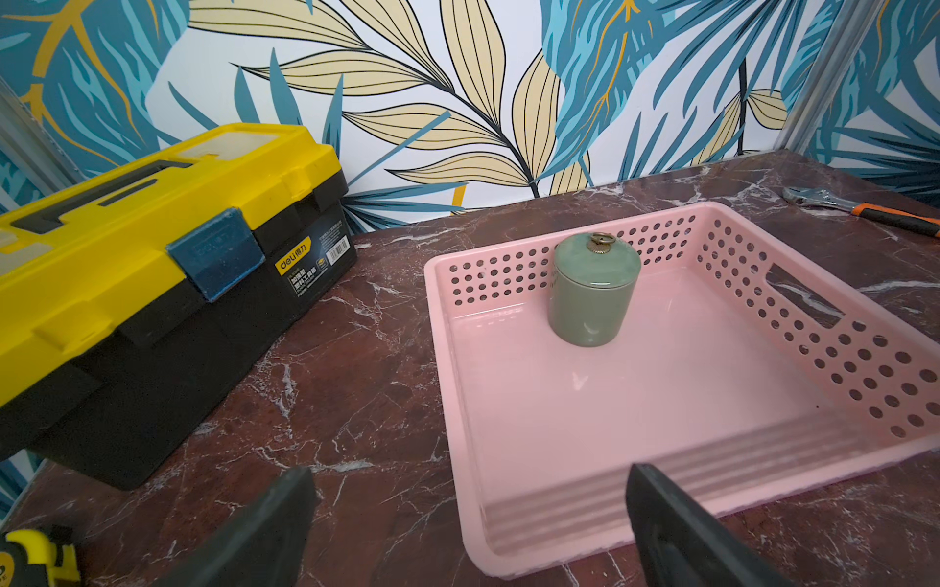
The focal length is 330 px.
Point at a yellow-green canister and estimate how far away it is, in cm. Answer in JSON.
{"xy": [595, 272], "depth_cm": 29.9}
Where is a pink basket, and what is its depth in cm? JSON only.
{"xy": [759, 382], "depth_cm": 30.5}
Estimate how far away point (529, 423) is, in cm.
29.7
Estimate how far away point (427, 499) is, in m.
0.263
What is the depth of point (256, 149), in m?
0.342
